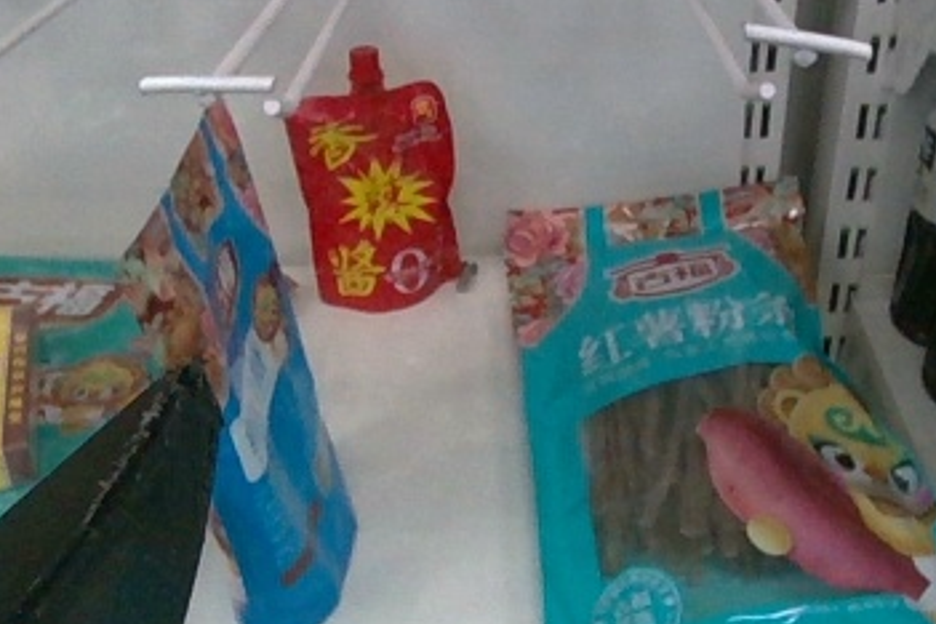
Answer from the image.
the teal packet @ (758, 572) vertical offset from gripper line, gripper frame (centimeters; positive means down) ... 31.2
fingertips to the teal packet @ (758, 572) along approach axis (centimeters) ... 23.1
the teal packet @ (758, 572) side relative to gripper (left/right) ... right
